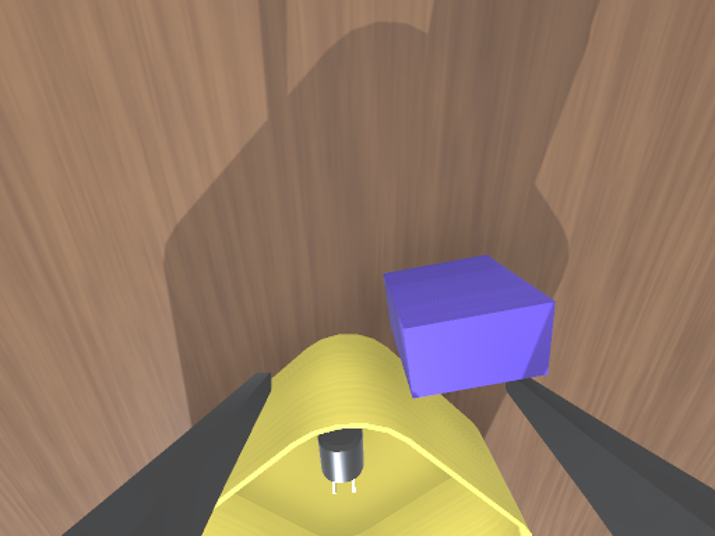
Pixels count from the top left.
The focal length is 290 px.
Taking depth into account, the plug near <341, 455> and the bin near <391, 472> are eight centimetres apart.
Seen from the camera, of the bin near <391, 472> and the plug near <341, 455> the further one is the bin.
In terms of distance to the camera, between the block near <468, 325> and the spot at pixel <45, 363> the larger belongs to the spot at pixel <45, 363>.
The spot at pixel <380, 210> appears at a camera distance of fourteen centimetres.
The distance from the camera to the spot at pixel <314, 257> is fifteen centimetres.
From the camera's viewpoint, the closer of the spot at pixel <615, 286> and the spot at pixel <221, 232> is the spot at pixel <221, 232>.
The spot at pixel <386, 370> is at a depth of fifteen centimetres.
